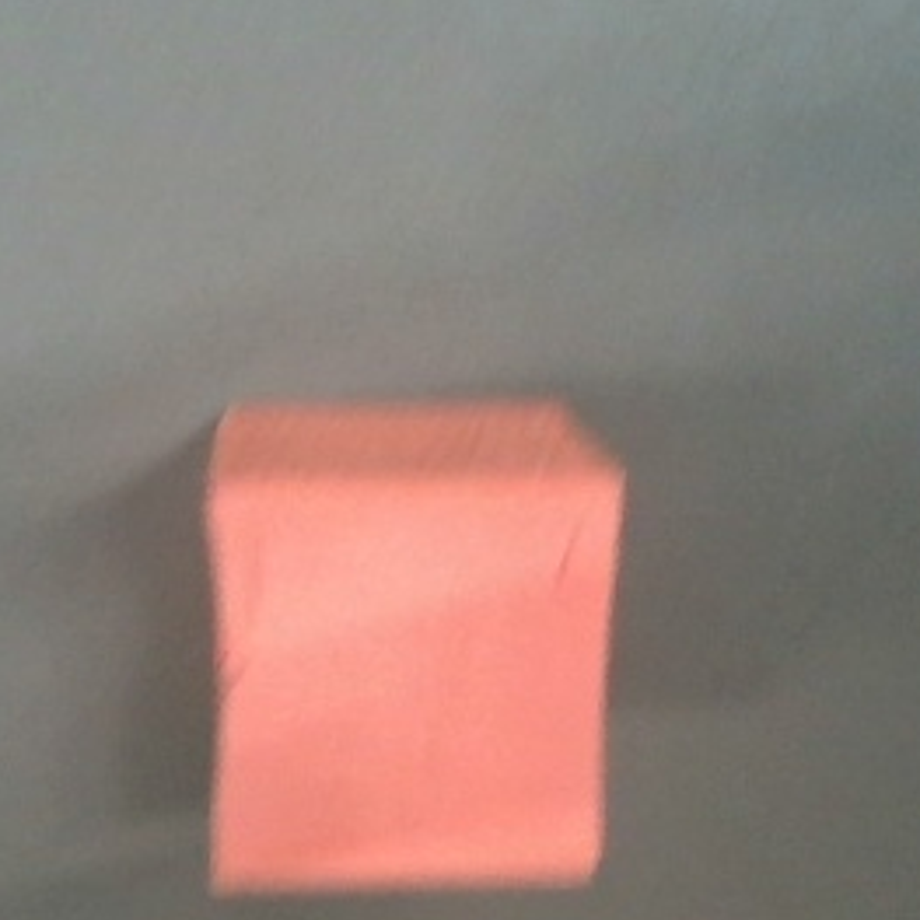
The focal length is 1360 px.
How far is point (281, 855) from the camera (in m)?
0.20
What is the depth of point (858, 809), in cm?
26.7
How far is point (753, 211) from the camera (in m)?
0.23
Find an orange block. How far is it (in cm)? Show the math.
Location: (414, 550)
Opposite edges: (218, 647), (606, 647)
Apparent size = 606 - 218 = 388 px
Physical size ≈ 5.6 cm
Depth = focal length * physical size / apparent size = 1360 * 5.6 / 388 = 19.6 cm
